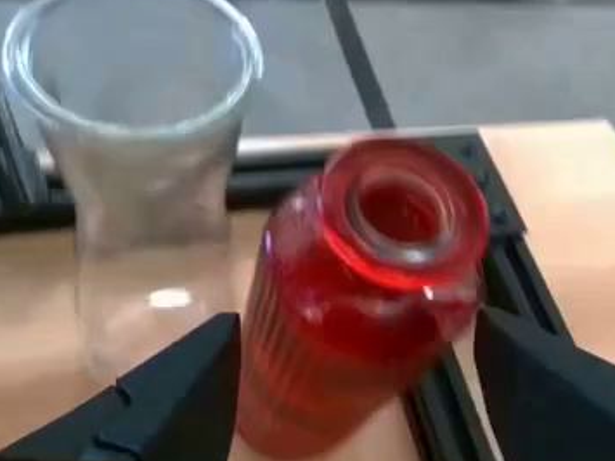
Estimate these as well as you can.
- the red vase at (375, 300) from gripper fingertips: 0.8 cm
